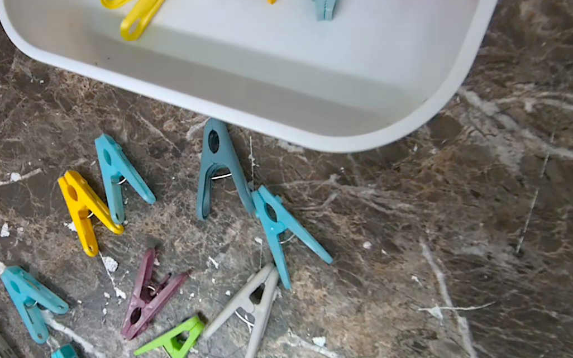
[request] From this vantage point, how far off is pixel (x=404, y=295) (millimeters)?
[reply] 220
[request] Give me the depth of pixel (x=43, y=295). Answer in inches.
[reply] 9.1
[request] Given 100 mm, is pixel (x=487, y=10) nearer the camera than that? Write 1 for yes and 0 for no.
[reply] 0
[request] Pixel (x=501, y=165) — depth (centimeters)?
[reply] 22.2
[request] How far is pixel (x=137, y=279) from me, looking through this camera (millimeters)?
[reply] 222
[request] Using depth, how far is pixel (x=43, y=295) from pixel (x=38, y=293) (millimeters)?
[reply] 4
